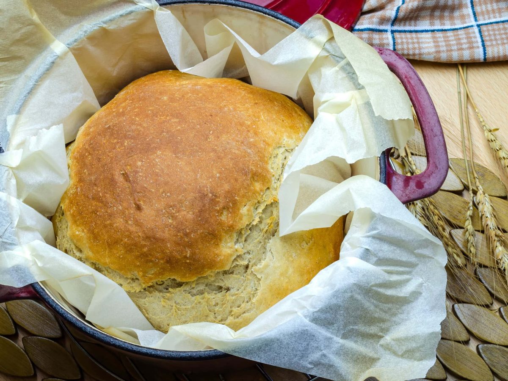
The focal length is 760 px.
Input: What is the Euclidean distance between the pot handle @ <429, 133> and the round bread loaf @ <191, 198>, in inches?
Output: 7.3 in
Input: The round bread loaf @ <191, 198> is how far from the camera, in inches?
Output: 22.0 in
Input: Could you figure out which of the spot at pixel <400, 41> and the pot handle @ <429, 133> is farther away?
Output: The spot at pixel <400, 41>
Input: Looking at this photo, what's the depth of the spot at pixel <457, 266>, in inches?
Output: 26.7 in
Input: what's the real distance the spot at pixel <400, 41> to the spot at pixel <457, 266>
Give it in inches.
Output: 9.1 in
